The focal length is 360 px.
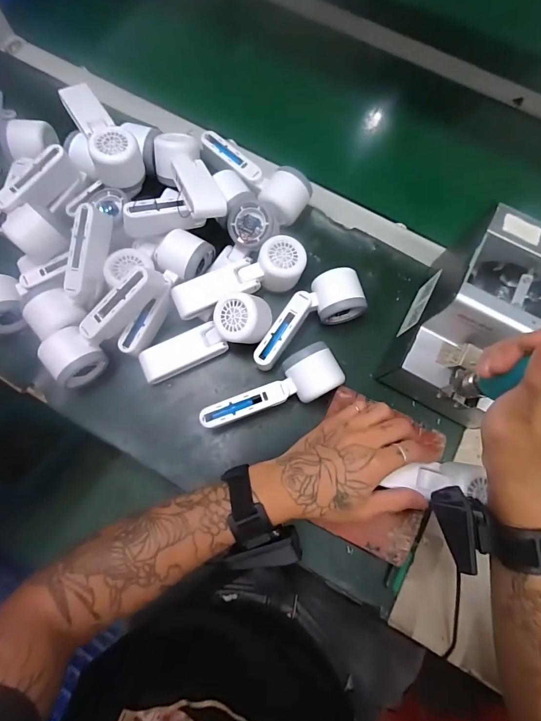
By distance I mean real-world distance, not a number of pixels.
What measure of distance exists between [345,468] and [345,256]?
284 millimetres

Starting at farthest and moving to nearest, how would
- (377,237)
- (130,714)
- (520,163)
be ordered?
(520,163) → (377,237) → (130,714)

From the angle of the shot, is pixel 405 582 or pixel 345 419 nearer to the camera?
pixel 345 419

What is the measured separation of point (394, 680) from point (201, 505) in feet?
1.33

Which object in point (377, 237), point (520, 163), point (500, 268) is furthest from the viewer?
point (520, 163)

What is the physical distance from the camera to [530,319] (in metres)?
0.33

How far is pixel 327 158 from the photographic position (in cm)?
71.3

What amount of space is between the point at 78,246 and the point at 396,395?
15.92 inches

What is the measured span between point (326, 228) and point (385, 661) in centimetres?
58.4

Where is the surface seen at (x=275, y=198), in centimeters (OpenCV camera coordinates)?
(0.7, -20.4, 44.8)

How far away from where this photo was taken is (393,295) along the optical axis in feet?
1.58

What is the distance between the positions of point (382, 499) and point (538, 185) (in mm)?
674

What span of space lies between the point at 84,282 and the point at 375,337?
0.35m

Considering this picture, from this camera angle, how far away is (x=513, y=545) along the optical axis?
0.991 ft

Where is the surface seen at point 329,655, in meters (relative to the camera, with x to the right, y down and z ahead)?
(0.075, 0.372, 0.484)

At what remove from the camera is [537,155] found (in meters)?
0.63

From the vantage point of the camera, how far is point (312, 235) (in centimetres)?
48.8

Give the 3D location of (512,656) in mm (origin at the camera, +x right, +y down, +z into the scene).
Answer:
(197, 240, 316)

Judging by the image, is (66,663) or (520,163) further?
(520,163)

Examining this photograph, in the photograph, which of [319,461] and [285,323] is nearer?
[319,461]

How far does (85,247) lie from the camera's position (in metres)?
0.39

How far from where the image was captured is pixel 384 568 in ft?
1.33

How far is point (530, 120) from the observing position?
59.1cm
